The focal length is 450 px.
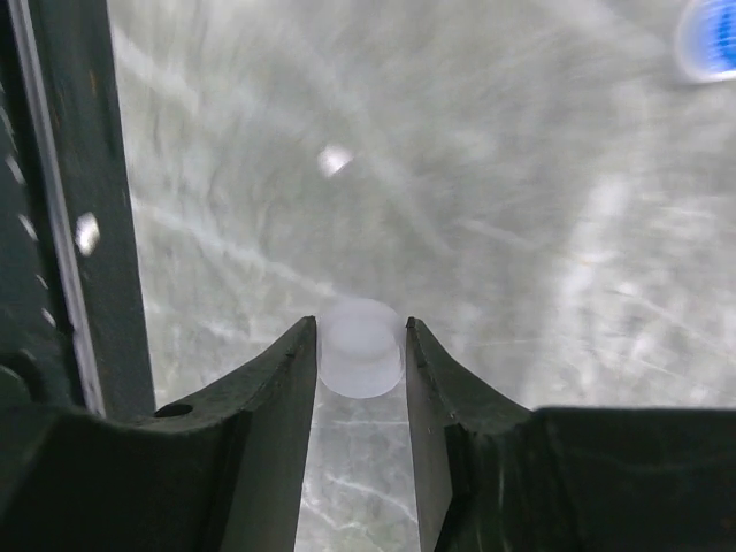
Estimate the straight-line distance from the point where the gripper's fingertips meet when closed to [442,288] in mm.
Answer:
45

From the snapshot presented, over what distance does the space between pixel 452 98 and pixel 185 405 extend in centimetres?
12.5

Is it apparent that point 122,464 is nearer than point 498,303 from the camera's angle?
Yes

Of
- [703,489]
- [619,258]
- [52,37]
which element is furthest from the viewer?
[619,258]

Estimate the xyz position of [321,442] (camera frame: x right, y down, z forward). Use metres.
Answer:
(-0.026, 0.078, 0.209)

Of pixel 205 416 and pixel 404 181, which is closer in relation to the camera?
pixel 205 416

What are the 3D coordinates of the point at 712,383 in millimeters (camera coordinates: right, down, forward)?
(152, 50, 202)

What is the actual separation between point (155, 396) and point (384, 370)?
4.16 inches

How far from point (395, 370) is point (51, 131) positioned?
149 mm

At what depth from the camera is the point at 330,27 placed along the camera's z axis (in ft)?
0.467

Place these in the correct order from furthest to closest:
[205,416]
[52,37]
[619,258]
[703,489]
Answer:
[619,258] > [52,37] > [205,416] > [703,489]

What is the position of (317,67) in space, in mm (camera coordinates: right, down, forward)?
(-19, -67, 147)

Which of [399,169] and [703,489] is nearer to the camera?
[703,489]

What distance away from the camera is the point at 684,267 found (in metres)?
0.179

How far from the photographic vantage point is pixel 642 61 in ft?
0.487

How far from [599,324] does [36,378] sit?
0.783 feet

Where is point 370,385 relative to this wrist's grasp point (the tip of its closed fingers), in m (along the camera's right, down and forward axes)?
(0.003, 0.023, 0.019)

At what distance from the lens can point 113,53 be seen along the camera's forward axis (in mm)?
146

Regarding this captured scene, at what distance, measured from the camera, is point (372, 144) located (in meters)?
0.157

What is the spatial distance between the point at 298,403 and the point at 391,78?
10.6 cm

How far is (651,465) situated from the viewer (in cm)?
3.1

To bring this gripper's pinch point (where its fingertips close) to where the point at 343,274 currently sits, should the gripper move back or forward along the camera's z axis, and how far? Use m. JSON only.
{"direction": "forward", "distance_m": 0.027}

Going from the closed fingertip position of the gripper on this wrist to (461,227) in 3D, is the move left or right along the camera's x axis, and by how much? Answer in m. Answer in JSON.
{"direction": "right", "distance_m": 0.037}

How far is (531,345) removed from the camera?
19.1 cm

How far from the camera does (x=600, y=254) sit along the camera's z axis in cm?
17.6

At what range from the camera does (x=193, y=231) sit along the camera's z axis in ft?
0.550

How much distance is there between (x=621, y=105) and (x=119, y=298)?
0.203 metres
